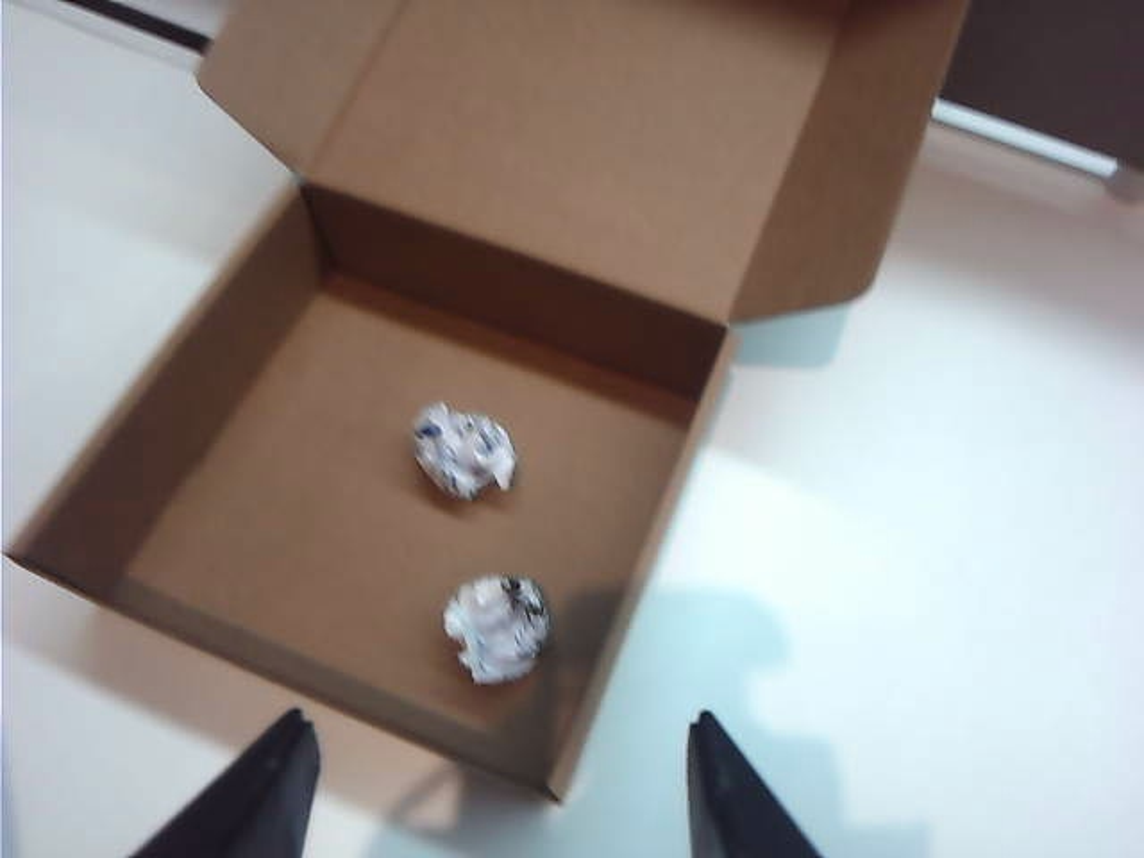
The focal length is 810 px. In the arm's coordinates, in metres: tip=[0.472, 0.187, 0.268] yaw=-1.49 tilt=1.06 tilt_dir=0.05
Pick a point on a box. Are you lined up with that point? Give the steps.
Box: at (215, 467)
Going straight down, the gripper lands at: (527, 837)
Error right in the picture ≈ -0.142 m
Error up in the picture ≈ 0.140 m
Picture right, in the arm's axes = (cos(yaw), sin(yaw)) = (cos(-1.49), sin(-1.49)) = (0.081, -0.997)
Picture up, in the arm's axes = (-sin(yaw), cos(yaw)) = (0.997, 0.081)
Move = error right × picture right + error up × picture up = -0.142 × (0.081, -0.997) + 0.140 × (0.997, 0.081) = (0.128, 0.153) m
Goal = tip + move = (0.472, 0.187) + (0.128, 0.153) = (0.600, 0.340) m
Length of the move = √(0.128² + 0.153²) = 0.199 m
Lined up (within 0.02 m)? 0.199 ≥ 0.02, so no
